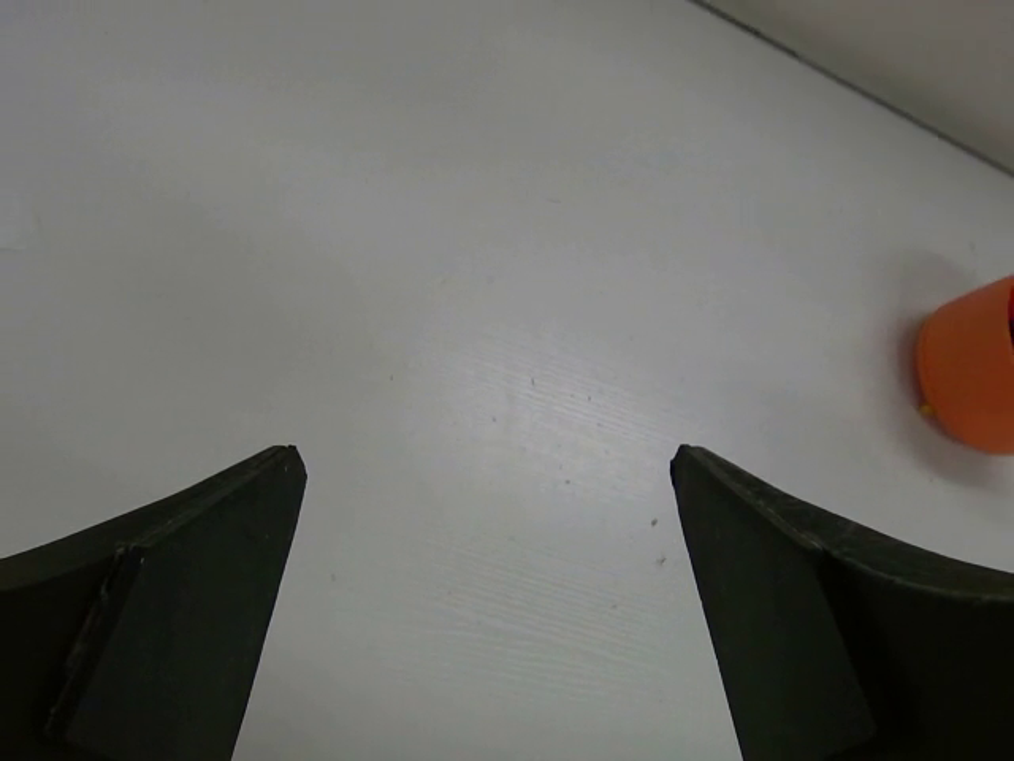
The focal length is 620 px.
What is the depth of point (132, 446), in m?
0.35
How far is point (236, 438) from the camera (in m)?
0.36
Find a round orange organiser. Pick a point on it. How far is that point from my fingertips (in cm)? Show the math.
Where the fingertips would meet: pixel (487, 457), depth ≈ 14.9 cm
Round orange organiser: pixel (967, 341), depth ≈ 50.1 cm
Ahead = object depth - fingertip depth = 50.1 - 14.9 = 35.2 cm
Right of the fingertips ≈ 37.8 cm
Down from the fingertips ≈ -5.5 cm
Distance = √(ahead² + right² + down²) = √(35.2² + 37.8² + (-5.5)²) = 51.9 cm
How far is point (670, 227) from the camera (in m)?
0.51
